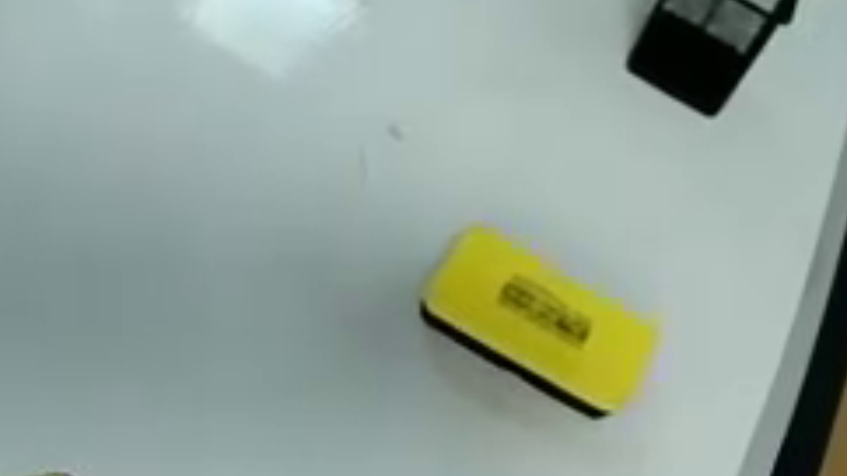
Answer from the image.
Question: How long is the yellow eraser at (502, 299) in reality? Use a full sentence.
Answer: Tip to tip, the yellow eraser at (502, 299) measures about 4.3 inches.

